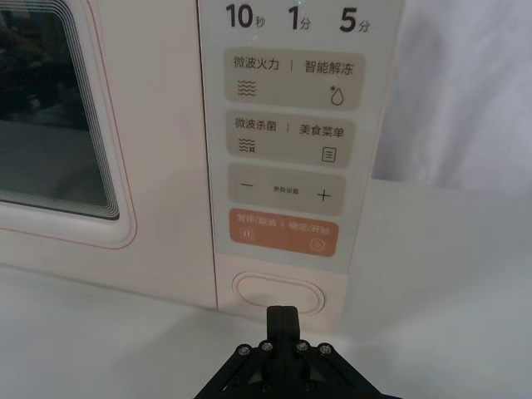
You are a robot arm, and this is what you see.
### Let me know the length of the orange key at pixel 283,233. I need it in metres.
0.060 metres

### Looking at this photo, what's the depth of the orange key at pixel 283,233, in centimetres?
18.0 centimetres

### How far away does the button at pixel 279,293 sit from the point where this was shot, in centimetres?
20.5 centimetres

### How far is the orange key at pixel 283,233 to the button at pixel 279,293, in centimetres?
4.7 centimetres

